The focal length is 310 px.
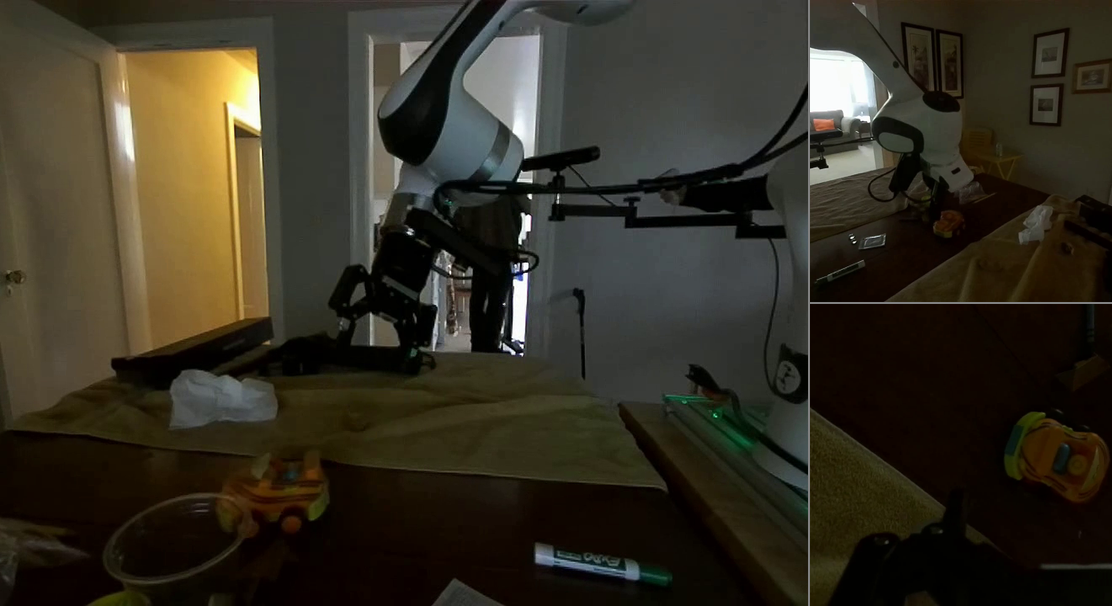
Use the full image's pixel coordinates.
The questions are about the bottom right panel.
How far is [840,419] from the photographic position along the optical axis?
265 mm

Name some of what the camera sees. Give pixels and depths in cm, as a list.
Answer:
- dark table (902, 387): 28.0 cm
- orange toy car (1053, 457): 28.0 cm

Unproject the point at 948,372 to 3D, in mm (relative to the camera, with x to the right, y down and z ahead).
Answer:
(-12, -78, 293)

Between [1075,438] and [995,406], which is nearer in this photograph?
[1075,438]

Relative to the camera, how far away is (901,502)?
0.291 meters

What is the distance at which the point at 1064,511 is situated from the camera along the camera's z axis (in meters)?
0.382

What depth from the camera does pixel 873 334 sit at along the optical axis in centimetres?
26.4

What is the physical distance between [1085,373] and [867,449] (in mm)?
241

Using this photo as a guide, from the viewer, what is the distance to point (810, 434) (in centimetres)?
25.5

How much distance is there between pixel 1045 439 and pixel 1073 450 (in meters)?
0.029

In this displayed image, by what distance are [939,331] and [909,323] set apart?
2.7 cm

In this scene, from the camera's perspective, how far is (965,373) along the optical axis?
0.300 metres

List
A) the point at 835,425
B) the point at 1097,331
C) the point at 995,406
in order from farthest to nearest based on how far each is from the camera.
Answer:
the point at 1097,331 > the point at 995,406 > the point at 835,425

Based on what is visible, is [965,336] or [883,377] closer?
[883,377]

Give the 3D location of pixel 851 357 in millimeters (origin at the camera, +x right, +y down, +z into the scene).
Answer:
(-88, -79, 261)

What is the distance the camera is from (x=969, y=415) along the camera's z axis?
30.9 centimetres

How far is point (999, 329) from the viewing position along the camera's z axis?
0.305m

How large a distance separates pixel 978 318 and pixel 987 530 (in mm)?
220
